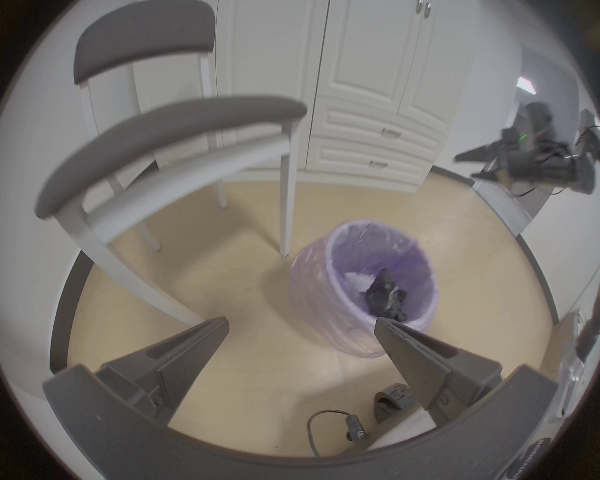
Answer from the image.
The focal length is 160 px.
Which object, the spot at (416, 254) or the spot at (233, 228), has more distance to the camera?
The spot at (233, 228) is further.
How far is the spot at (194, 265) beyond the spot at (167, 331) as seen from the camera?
144 millimetres.
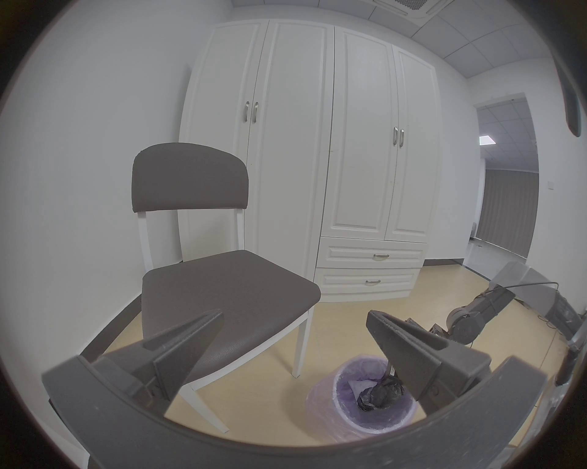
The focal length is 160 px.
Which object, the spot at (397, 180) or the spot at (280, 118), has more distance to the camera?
The spot at (397, 180) is further.
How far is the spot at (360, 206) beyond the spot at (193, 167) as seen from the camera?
395 millimetres.
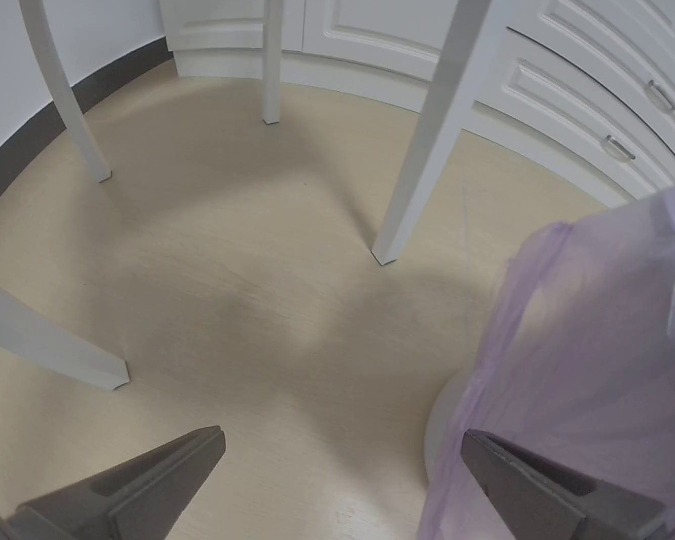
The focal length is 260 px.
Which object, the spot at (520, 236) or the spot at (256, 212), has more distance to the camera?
The spot at (520, 236) is further.
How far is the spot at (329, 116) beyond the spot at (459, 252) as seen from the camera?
167 millimetres.
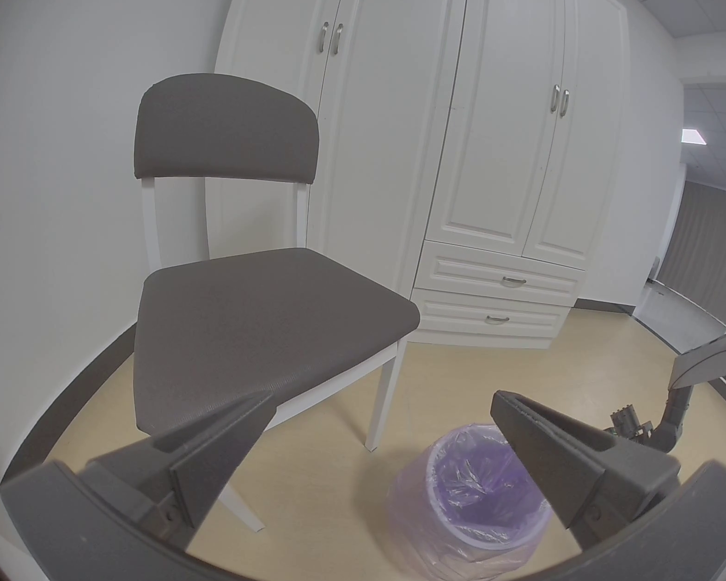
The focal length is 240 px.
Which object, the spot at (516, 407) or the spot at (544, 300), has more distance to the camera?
The spot at (544, 300) is further.
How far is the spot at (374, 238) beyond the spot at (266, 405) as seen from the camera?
707 millimetres.
